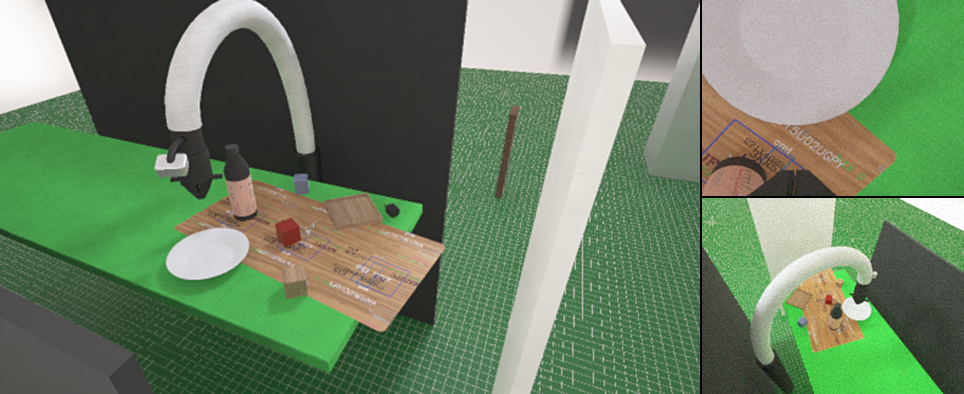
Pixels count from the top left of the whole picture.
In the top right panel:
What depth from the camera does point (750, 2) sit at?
0.730 ft

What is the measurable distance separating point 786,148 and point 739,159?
50 mm

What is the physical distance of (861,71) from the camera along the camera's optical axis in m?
0.250

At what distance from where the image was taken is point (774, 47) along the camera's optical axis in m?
0.241

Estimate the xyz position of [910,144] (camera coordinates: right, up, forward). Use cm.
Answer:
(8.5, -5.1, 30.9)

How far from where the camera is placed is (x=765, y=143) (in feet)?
0.944

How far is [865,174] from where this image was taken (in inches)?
12.55

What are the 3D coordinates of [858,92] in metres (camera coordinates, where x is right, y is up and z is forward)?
(0.023, 0.005, 0.252)

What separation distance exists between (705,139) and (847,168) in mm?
156

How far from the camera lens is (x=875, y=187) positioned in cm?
32.9

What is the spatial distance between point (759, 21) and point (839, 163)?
176mm

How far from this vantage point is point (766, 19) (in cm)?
23.0

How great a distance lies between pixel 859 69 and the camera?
9.83 inches
